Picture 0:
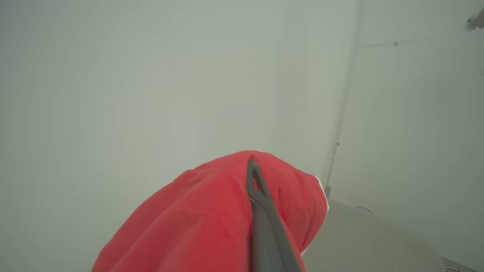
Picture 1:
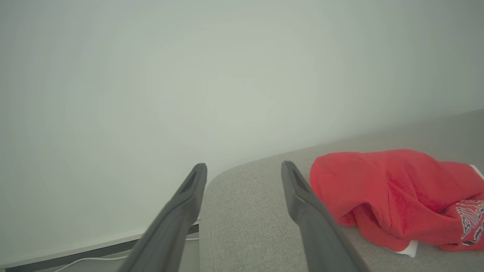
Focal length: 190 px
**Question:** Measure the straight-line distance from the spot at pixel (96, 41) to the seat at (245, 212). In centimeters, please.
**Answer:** 48.9

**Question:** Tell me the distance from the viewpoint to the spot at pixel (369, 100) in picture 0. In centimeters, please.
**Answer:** 85.3

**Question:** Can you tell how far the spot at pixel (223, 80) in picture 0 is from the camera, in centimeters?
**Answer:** 49.7

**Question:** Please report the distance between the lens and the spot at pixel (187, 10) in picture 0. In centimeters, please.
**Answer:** 39.2

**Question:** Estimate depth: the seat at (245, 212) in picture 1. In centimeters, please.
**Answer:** 30.1

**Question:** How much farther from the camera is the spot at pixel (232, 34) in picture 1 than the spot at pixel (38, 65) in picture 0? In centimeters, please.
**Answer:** 16.3

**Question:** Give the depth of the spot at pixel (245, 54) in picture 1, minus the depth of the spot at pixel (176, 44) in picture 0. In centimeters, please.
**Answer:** 6.7

